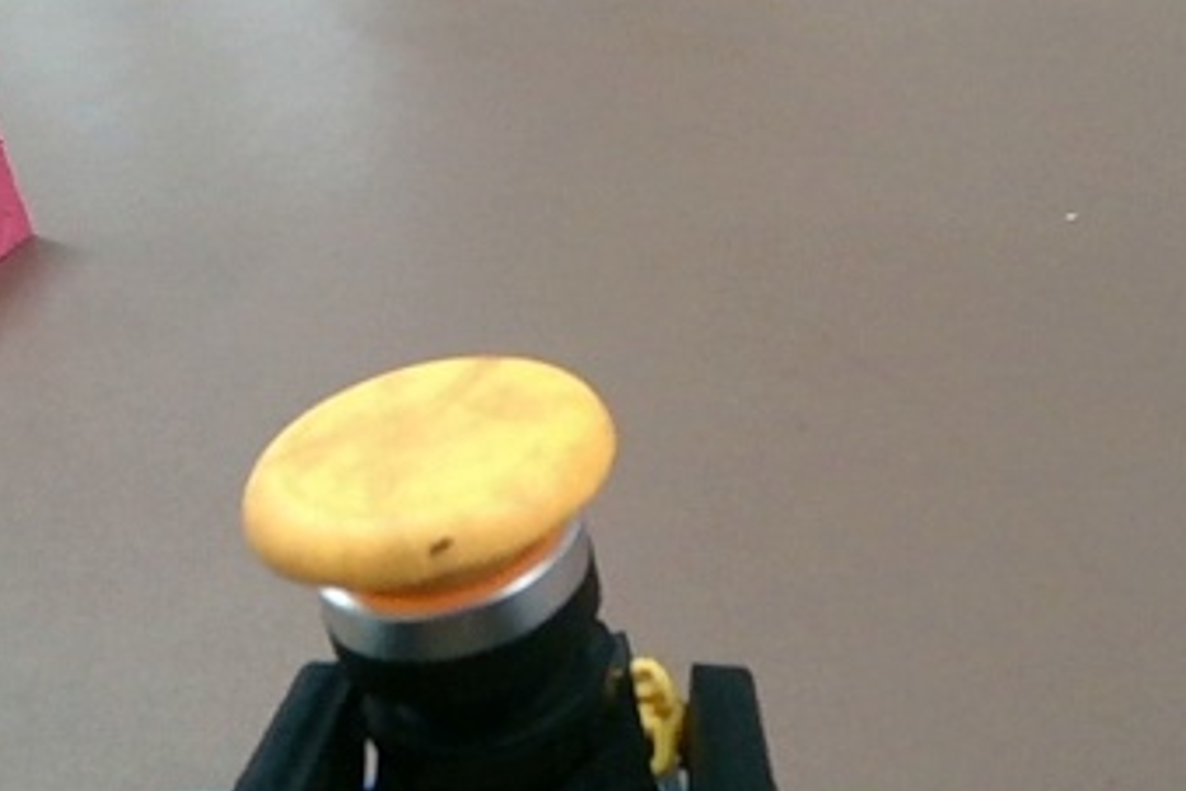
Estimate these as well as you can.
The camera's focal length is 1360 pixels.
Operator: Hey, how wide's the button (inches)?
Robot: 1.5
Operator: Estimate the camera's range to the button. I need it in inches.
Robot: 5.2
